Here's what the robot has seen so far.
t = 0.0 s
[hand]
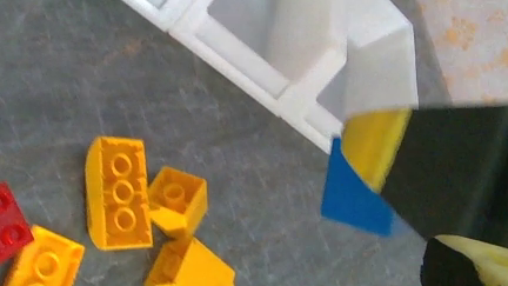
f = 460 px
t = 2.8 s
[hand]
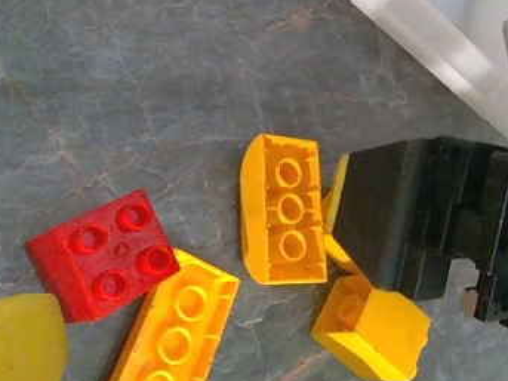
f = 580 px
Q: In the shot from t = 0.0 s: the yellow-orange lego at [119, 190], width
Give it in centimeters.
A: Somewhere near 3.6 centimetres.
